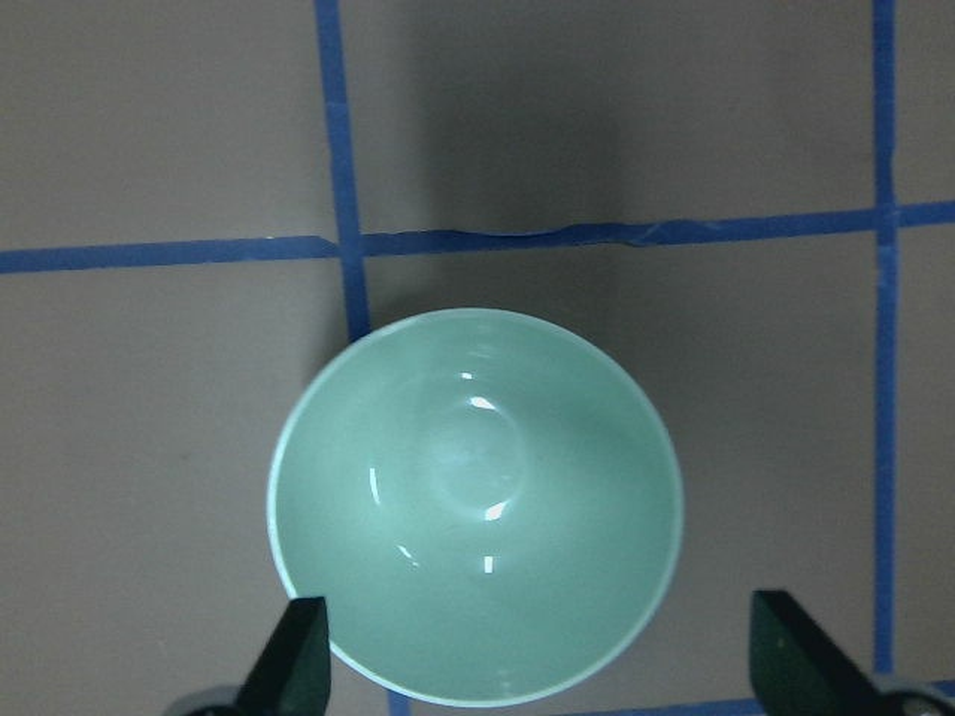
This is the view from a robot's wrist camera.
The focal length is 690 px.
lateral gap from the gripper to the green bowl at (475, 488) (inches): 0.6 to the left
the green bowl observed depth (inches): 12.1
